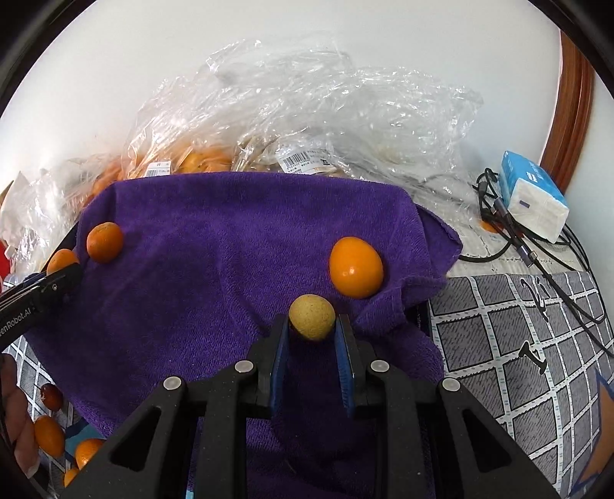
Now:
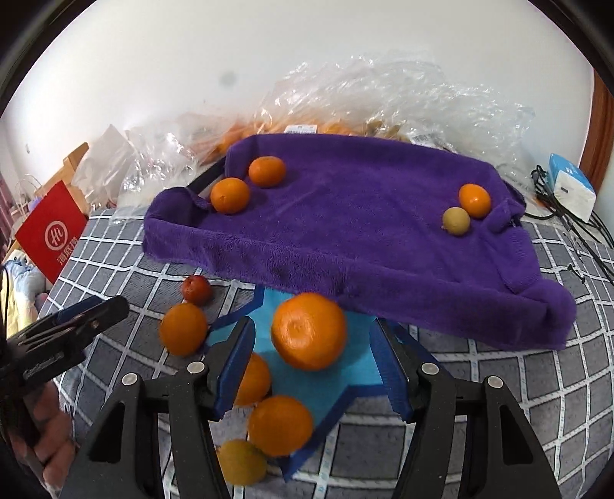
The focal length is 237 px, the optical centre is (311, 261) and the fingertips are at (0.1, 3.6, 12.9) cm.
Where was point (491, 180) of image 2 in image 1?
[399, 218]
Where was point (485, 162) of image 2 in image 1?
[398, 182]
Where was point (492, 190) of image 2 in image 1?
[395, 241]
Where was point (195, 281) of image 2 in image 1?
[46, 391]
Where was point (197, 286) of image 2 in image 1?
[48, 396]
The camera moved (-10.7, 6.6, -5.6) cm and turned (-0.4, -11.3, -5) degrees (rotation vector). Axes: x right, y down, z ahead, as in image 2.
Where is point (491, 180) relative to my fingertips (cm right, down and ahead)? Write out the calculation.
Same point in image 1: (399, 218)
Lens distortion: too large to triangulate
Estimated depth ≈ 19.6 cm
Right of the camera ≈ 20.0 cm
Down from the camera ≈ -9.0 cm
From the fingertips = (right, down, depth) − fingertips = (20.0, -9.0, 19.6) − (0.1, 3.6, 12.9) = (19.9, -12.6, 6.7) cm
If I closed now, would that point be between the fingertips? no
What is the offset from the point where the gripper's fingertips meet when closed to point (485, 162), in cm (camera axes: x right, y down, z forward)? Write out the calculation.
Same point in image 1: (398, 182)
Lens distortion: too large to triangulate
Estimated depth ≈ 20.7 cm
Right of the camera ≈ 20.7 cm
Down from the camera ≈ -11.8 cm
From the fingertips = (right, down, depth) − fingertips = (20.7, -11.8, 20.7) − (0.1, 3.6, 12.9) = (20.6, -15.4, 7.8) cm
If I closed now, would that point be between the fingertips? no
